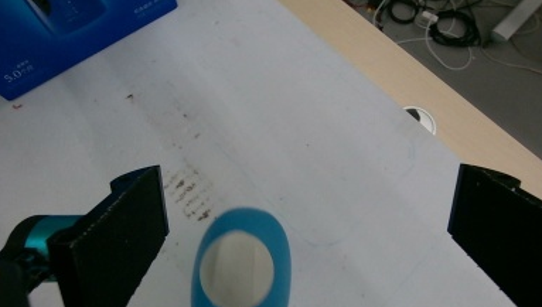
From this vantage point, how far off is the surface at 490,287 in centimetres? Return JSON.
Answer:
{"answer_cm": 30.8}
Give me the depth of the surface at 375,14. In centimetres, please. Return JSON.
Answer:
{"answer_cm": 135.7}
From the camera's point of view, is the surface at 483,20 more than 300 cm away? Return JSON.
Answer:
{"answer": false}
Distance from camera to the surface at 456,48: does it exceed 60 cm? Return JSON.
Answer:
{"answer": true}
